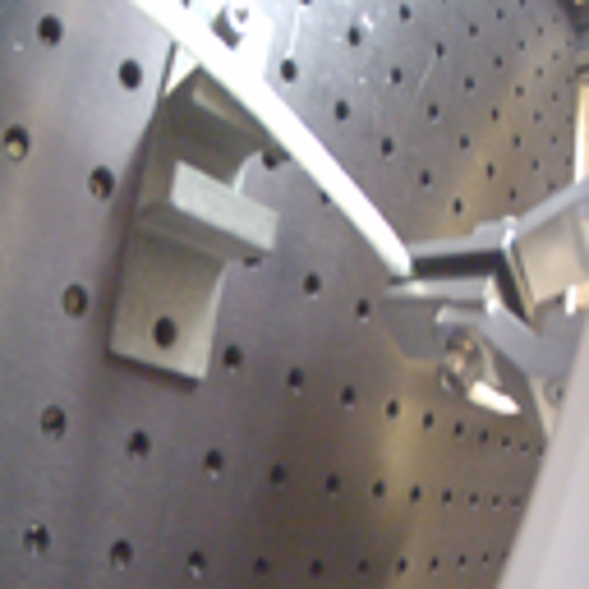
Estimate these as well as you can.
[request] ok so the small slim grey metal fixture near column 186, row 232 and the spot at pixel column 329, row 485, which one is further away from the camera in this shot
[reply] the spot at pixel column 329, row 485
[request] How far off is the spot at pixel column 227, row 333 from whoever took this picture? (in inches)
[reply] 5.6in
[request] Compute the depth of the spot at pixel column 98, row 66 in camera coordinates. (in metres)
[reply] 0.117m
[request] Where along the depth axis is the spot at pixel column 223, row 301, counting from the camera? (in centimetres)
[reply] 14.2cm
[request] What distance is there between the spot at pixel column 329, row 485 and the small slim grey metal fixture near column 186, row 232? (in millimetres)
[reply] 96mm
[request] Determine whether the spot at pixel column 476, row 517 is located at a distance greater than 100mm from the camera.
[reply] yep
